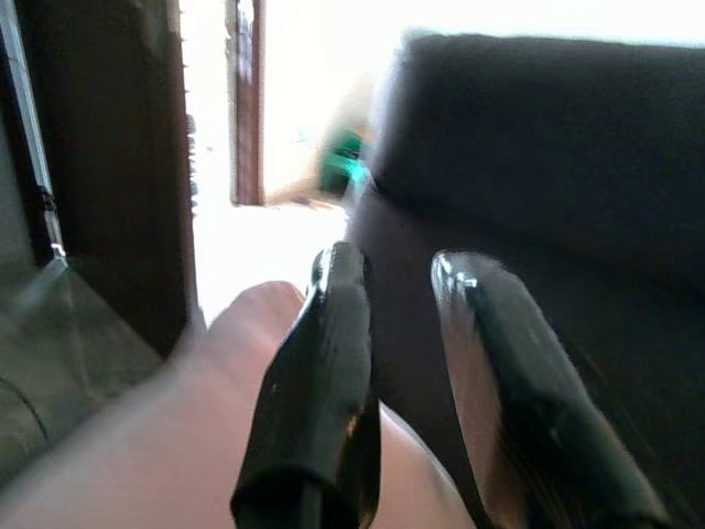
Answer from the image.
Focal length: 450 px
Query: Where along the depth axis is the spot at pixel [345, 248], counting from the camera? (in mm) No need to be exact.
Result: The spot at pixel [345, 248] sits 86 mm from the camera.
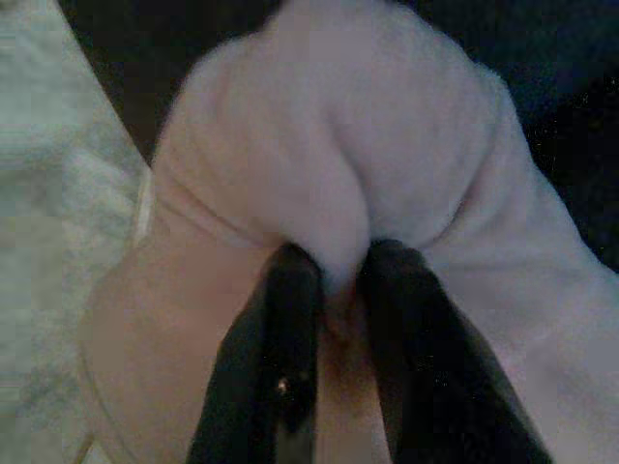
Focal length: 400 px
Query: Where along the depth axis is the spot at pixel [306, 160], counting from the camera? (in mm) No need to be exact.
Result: The spot at pixel [306, 160] sits 79 mm from the camera.
